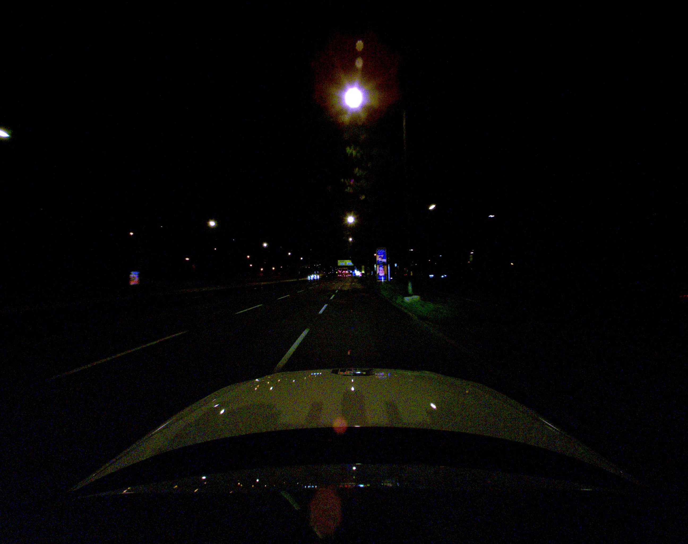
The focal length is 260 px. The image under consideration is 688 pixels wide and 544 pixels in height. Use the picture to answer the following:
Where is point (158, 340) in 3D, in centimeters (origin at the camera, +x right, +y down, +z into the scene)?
(-427, 155, 578)

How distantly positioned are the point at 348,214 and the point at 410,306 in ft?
30.7

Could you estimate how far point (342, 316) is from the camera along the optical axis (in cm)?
899

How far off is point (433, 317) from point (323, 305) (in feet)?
18.2

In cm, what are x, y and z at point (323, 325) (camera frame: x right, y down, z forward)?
(-74, 156, 742)

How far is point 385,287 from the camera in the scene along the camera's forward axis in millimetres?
20269

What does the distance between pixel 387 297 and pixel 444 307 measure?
6.38 metres

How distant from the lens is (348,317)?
878 cm

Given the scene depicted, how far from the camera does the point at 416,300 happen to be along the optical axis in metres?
9.77

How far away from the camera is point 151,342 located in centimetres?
562

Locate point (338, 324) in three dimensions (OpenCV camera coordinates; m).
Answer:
(-0.30, 1.57, 7.55)

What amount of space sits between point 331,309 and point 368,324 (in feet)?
11.2

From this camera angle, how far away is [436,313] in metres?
8.36

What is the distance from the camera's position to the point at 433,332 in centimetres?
650

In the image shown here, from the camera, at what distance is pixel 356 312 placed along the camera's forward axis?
998cm

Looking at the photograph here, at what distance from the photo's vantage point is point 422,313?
350 inches
